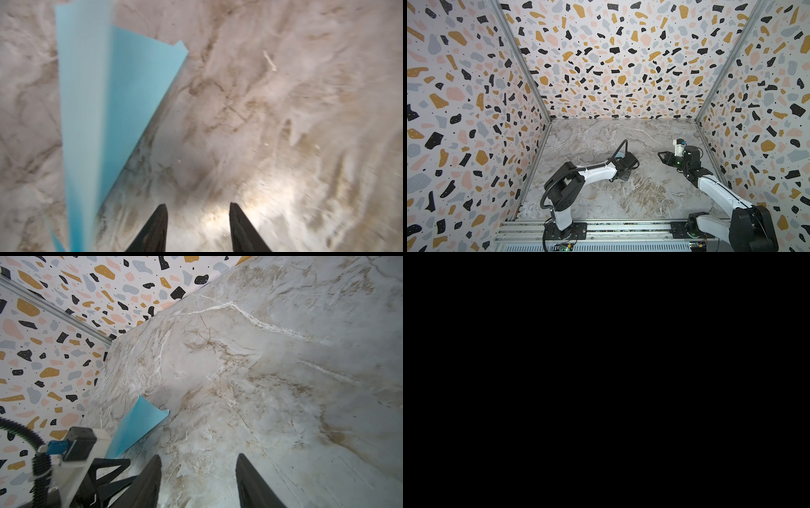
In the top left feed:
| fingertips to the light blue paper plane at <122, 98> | left: 6.9cm; up: 5.6cm; forward: 7.0cm |
